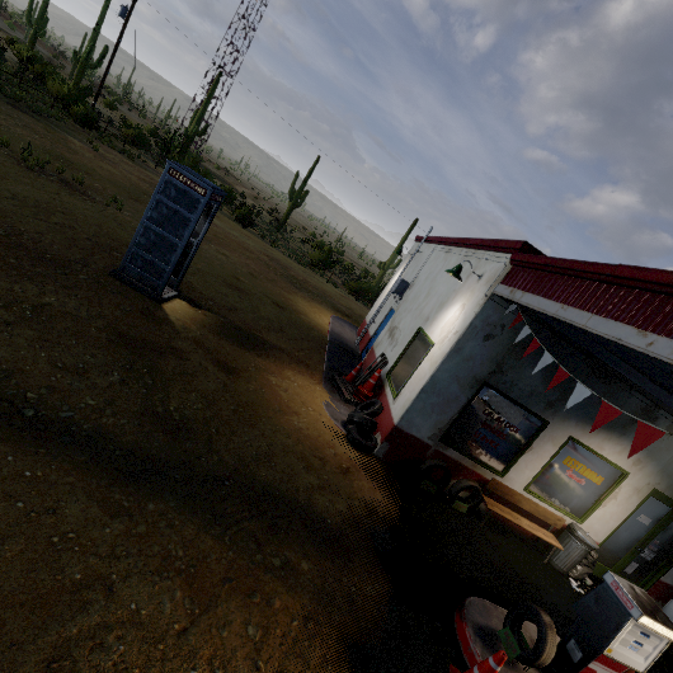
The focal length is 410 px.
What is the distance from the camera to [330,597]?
4463mm

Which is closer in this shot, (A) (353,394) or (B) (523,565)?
(B) (523,565)

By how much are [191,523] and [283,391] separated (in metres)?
4.45

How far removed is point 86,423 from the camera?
4765mm

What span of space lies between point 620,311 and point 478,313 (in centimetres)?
341

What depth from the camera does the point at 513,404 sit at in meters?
8.19

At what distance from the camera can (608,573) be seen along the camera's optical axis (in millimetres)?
4910

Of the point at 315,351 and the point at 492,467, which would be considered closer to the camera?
the point at 492,467

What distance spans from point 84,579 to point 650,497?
10780 mm

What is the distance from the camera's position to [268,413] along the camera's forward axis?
24.3 feet

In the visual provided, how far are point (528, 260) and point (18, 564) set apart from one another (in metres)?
7.34

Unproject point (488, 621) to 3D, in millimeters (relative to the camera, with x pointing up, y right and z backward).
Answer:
(-3884, 2067, -5225)

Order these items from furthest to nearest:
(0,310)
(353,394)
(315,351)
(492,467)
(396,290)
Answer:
(396,290) > (315,351) > (353,394) > (492,467) > (0,310)

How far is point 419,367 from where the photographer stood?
8.81 metres

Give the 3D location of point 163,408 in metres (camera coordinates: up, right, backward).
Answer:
(-1.05, -2.47, -5.83)

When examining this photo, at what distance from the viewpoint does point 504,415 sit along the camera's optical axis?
8246 millimetres

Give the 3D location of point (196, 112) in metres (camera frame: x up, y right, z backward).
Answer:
(20.86, -13.08, -39.99)

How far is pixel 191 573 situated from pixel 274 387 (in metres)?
4.91

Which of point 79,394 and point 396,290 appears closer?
point 79,394

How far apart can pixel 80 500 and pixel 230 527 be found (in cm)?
152

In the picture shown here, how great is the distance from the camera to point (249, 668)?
3297 mm

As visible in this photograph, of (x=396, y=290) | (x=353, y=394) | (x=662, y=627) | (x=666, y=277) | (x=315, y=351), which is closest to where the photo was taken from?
(x=666, y=277)

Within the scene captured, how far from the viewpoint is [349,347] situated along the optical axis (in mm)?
15609
